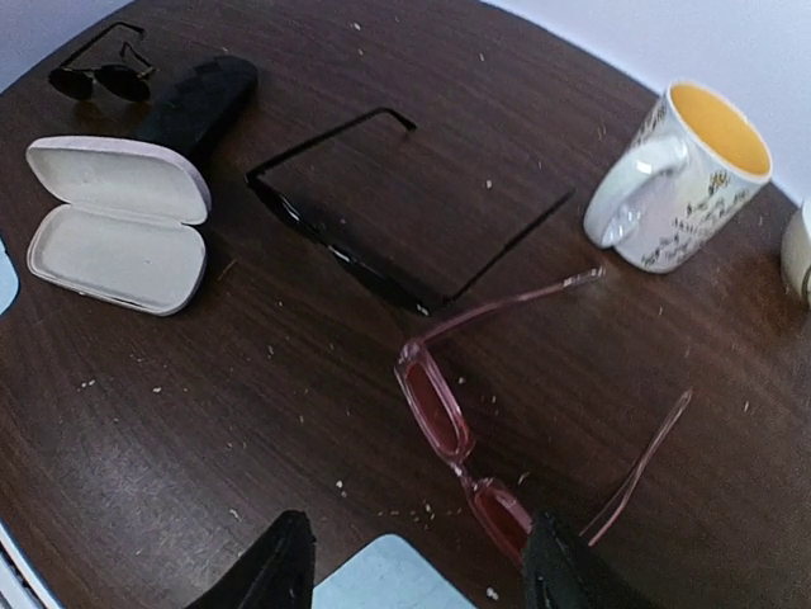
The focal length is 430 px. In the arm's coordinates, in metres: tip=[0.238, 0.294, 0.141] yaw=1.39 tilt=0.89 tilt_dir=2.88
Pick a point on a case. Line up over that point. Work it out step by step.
Case: pixel (122, 244)
Spot straight below the gripper: (397, 516)
Error right in the picture ≈ -0.199 m
Error up in the picture ≈ 0.163 m
Picture right, in the arm's axes = (cos(yaw), sin(yaw)) = (cos(1.39), sin(1.39)) = (0.180, 0.984)
Picture up, in the arm's axes = (-sin(yaw), cos(yaw)) = (-0.984, 0.180)
Move = error right · picture right + error up · picture up = -0.199 · (0.180, 0.984) + 0.163 · (-0.984, 0.180) = (-0.196, -0.166) m
Target = tip + move = (0.238, 0.294) + (-0.196, -0.166) = (0.042, 0.128) m
Distance to move = √((-0.196)² + (-0.166)²) = 0.257 m
Lined up before the move (within 0.02 m)? 0.257 ≥ 0.02, so no
